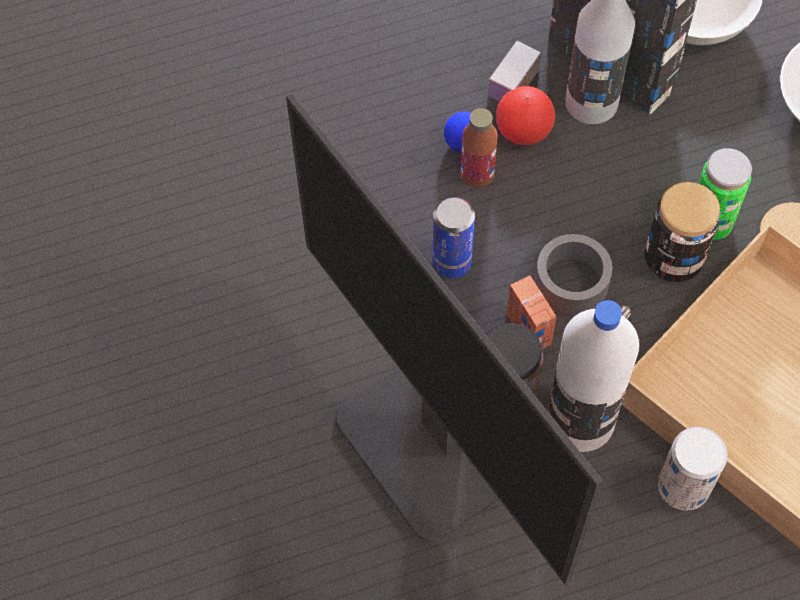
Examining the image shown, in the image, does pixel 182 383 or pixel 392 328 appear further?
pixel 182 383

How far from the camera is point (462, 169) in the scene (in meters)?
2.050

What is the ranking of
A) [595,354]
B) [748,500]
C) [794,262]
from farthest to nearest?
[794,262]
[748,500]
[595,354]

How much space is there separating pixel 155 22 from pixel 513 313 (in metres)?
0.722

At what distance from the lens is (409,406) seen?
1.905 metres

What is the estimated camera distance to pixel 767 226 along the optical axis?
1.949 metres

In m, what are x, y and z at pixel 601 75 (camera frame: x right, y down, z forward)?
(0.274, -0.306, 2.006)

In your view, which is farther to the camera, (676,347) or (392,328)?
(676,347)

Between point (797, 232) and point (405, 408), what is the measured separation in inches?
23.57

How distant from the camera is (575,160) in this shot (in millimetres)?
2084

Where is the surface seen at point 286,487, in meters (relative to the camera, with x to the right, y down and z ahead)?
(-0.144, 0.238, 1.867)

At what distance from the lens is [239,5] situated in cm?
221.5

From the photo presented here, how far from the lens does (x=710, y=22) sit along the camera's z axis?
7.173ft

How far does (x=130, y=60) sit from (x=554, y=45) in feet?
2.051

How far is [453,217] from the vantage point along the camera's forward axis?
188.9 cm

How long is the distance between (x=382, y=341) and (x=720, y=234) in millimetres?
521

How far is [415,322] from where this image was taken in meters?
1.616

